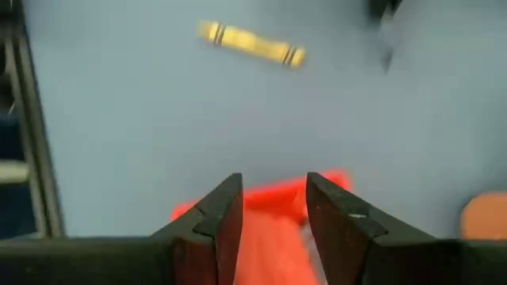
Q: Along the tool's up/down axis, how far is the red tray at 273,226 from the gripper's pointing line? Answer in a sentence.
A: Go 82 mm down.
Q: Along the approach direction, how far must the gripper still advance to reach the red tray at 273,226? Tell me briefly.
A: Something like 78 mm.
